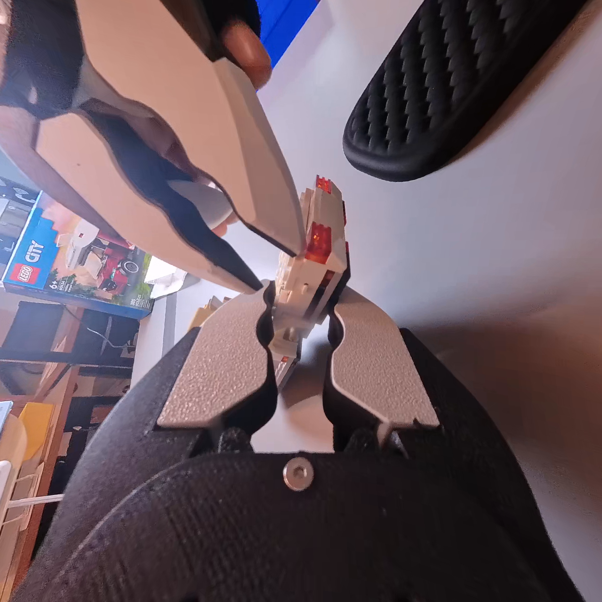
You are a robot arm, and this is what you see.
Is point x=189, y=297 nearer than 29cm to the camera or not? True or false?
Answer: False.
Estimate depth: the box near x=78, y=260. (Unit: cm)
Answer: About 47.6cm from the camera.
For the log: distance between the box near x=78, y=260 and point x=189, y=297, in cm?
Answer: roughly 24.1cm
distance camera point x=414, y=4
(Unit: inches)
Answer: The camera is 9.9in from point x=414, y=4.
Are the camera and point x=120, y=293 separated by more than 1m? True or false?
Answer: False.
